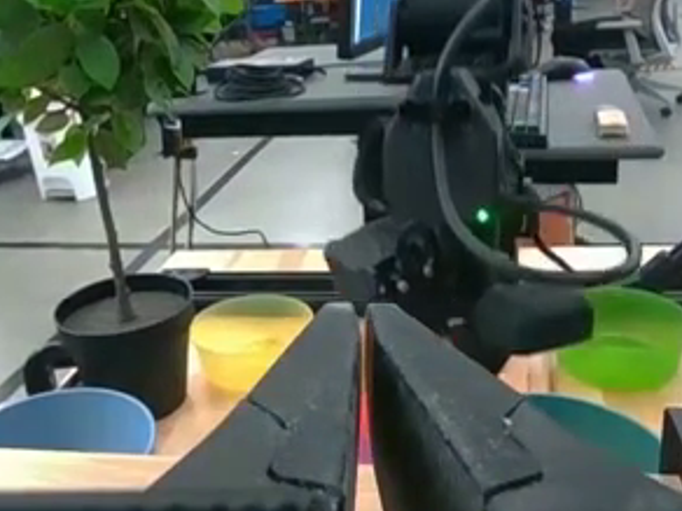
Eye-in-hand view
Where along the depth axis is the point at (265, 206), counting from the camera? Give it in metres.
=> Around 3.476 m.
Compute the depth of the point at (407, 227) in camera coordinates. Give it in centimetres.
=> Roughly 42.0 cm from the viewpoint.
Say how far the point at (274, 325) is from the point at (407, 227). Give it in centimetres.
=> About 36.4 cm.
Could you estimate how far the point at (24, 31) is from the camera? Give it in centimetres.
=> Looks like 45.5 cm.
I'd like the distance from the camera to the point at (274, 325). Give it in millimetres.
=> It's 758 mm away.
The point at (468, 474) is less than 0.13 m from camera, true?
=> Yes.
